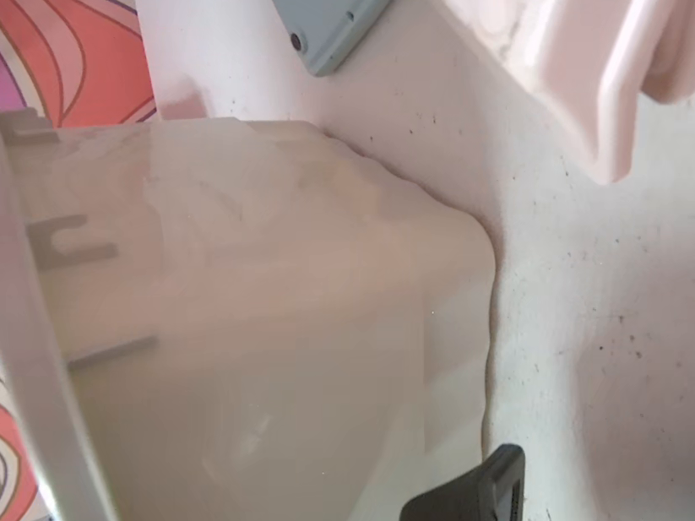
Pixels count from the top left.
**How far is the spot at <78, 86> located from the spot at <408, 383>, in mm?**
Straight line: 639 mm.

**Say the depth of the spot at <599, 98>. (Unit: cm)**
About 9.5 cm.

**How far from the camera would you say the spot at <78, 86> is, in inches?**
About 28.0 in from the camera.

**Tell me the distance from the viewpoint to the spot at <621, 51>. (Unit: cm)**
Looks like 8.7 cm.

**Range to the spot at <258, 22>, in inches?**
The depth is 14.8 in.

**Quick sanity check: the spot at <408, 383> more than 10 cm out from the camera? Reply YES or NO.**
YES

